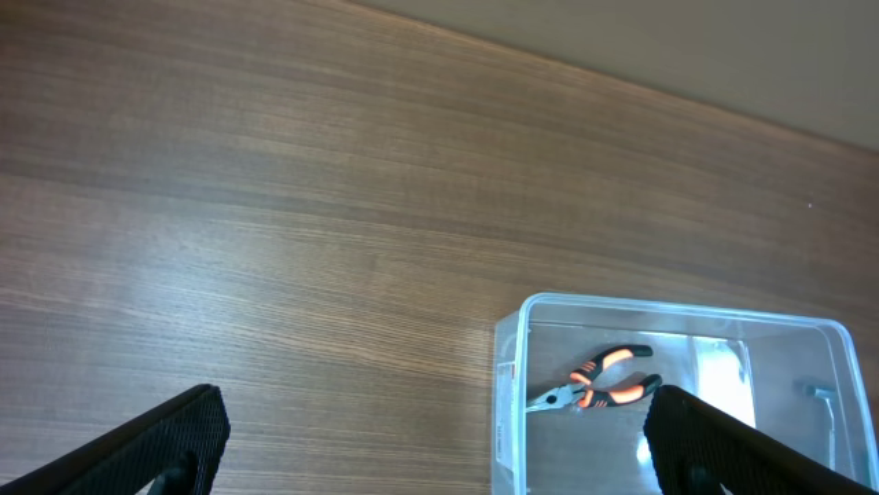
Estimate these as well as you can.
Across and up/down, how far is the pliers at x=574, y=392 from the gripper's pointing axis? You'd move 12.5 centimeters to the right and 23.3 centimeters down.
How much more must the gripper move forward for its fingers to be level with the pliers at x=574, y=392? 24.5 centimeters from the fingertips.
